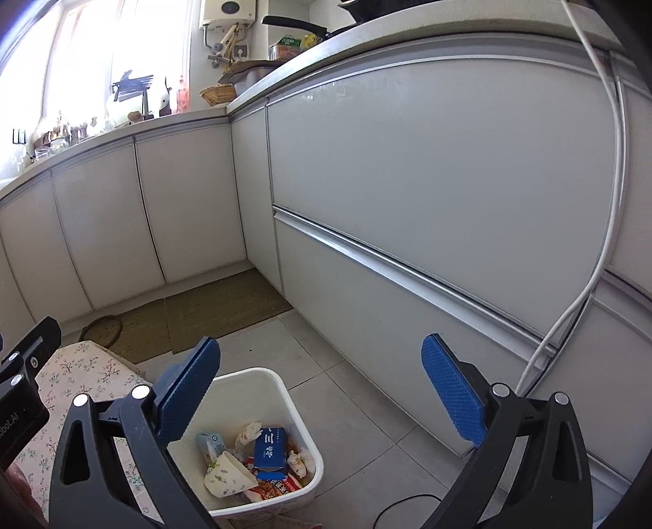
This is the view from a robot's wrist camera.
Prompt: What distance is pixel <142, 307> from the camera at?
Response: From the viewpoint of this photo, pixel <142, 307> is 926 millimeters away.

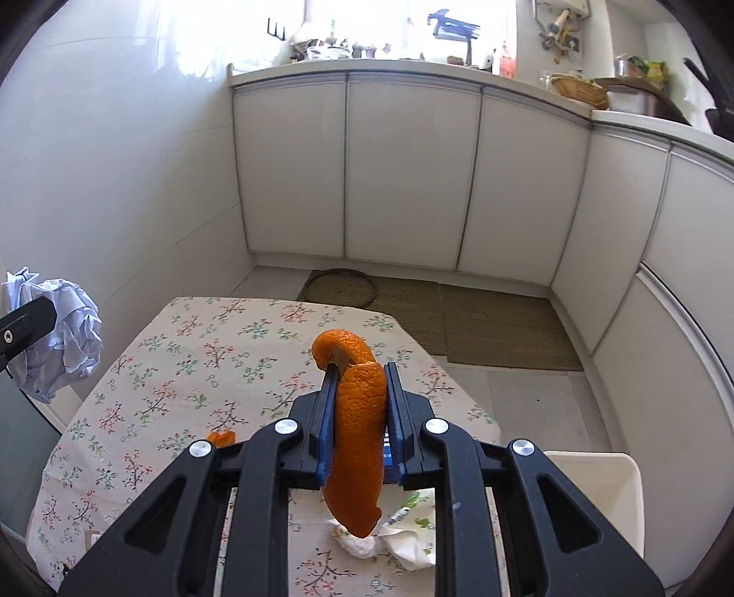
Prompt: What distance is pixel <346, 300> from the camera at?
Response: From the viewpoint of this photo, pixel <346, 300> is 950 millimeters away.

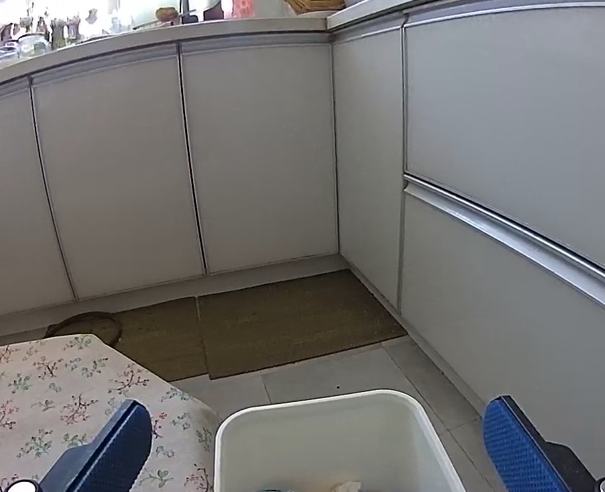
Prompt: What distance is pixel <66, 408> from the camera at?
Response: From the viewpoint of this photo, pixel <66, 408> is 431 millimeters away.

